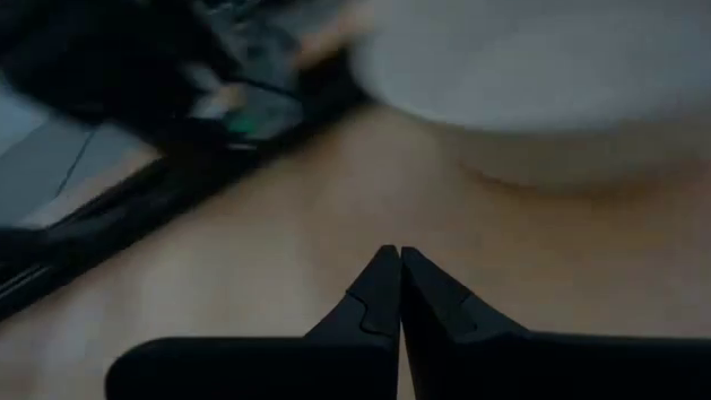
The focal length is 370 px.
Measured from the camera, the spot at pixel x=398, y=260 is 9 cm away.
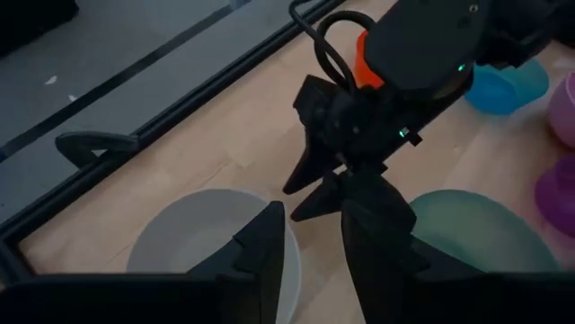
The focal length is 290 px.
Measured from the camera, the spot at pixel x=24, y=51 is 150 cm away.
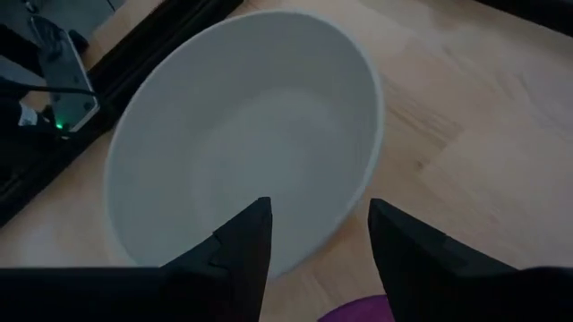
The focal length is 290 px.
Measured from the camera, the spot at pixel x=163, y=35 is 32 cm away.
